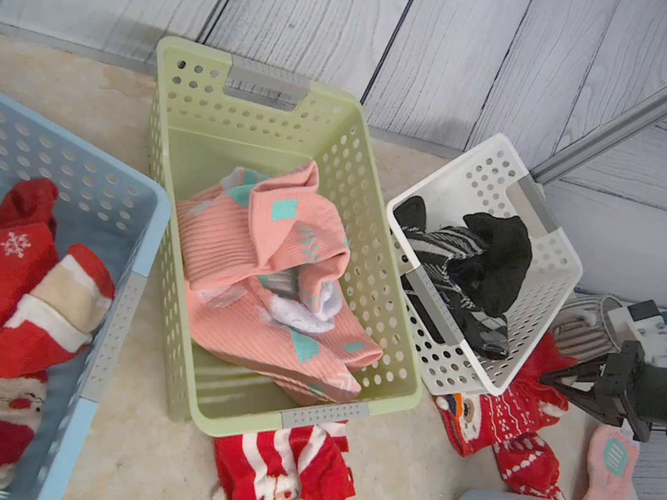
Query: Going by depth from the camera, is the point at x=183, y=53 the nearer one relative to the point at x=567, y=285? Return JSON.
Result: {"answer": true}
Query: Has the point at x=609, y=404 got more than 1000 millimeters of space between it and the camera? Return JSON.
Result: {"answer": false}
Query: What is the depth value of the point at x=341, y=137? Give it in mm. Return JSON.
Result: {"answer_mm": 465}
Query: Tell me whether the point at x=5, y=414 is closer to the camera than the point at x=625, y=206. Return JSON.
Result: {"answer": true}
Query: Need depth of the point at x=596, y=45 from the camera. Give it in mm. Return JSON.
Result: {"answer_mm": 614}
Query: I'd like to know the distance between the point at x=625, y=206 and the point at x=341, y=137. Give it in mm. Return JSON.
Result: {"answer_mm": 542}
